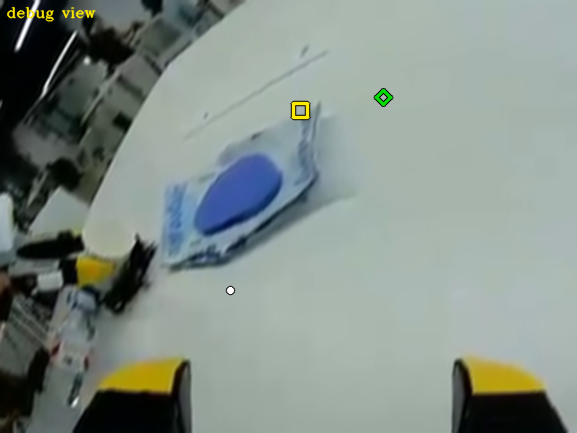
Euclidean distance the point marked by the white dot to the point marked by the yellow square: 196 mm
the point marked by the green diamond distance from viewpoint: 289 mm
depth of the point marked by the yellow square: 364 mm
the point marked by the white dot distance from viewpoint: 295 mm
